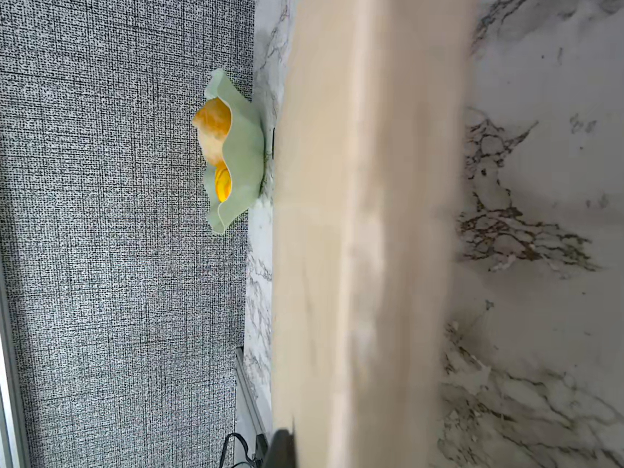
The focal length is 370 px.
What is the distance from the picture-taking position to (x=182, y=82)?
60.9cm

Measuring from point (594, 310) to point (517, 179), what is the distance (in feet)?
0.178

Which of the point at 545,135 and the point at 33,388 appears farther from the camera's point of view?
the point at 33,388

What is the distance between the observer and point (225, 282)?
0.734m

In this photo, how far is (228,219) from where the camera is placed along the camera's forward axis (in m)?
0.507

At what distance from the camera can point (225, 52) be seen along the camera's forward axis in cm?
61.2

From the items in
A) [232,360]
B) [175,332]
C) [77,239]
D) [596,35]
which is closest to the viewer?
[596,35]

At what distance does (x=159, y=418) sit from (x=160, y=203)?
17.05 inches

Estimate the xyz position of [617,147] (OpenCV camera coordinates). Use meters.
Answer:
(0.098, -0.026, 0.113)

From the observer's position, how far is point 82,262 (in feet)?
2.101

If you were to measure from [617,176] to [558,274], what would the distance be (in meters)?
0.036

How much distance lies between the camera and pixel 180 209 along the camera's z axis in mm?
667

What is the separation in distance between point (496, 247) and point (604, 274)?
0.044 meters

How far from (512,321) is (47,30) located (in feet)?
2.184

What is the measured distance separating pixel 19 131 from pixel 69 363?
1.249 ft

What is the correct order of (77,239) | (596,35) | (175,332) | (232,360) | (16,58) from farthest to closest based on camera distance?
(232,360)
(175,332)
(77,239)
(16,58)
(596,35)

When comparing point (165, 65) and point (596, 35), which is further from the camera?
point (165, 65)

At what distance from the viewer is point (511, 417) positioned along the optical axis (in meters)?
0.150

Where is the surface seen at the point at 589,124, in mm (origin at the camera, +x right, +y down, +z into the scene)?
(95, -34, 121)

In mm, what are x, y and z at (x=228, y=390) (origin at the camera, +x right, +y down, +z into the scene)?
(-184, 324, 815)

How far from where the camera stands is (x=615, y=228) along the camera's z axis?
11.3cm

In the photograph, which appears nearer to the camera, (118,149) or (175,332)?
(118,149)

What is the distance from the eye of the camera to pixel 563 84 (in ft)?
0.426
